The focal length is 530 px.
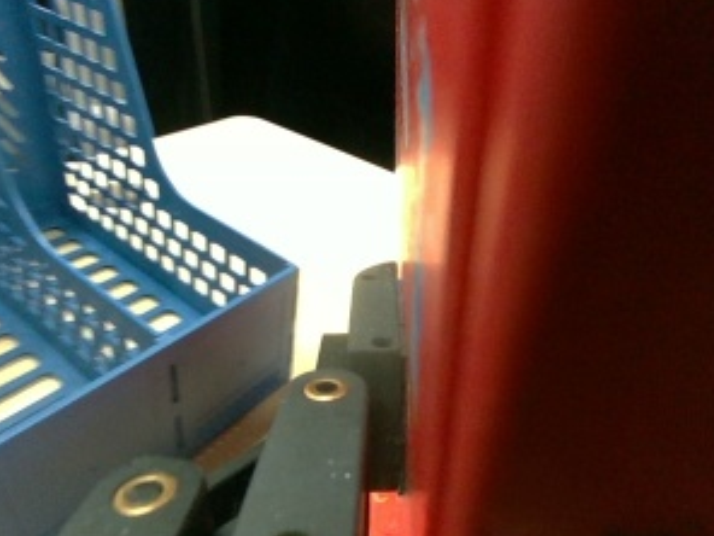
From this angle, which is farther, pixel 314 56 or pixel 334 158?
pixel 314 56

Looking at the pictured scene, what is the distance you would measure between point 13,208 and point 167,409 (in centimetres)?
13.5

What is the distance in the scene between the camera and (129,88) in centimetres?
31.3

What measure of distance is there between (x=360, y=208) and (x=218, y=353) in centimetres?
29.9

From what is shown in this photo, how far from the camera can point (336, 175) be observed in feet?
1.939

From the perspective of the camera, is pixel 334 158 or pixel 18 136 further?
pixel 334 158

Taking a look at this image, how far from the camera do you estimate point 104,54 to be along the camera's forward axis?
328mm

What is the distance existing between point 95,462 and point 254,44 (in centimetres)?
146.7

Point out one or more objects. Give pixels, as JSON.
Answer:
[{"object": "cover", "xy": [647, 286]}]

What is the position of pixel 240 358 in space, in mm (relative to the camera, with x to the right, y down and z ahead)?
(-62, 48, 279)

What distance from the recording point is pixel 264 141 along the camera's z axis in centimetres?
63.5

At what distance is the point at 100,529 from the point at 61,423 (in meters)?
0.172

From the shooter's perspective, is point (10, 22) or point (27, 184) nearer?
point (10, 22)

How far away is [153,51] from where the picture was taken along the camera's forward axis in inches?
57.06

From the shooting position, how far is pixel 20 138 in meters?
0.392

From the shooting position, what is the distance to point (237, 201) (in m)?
0.512

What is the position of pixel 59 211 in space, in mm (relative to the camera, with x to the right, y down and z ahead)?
(-242, -46, 434)

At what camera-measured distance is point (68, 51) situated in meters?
0.339
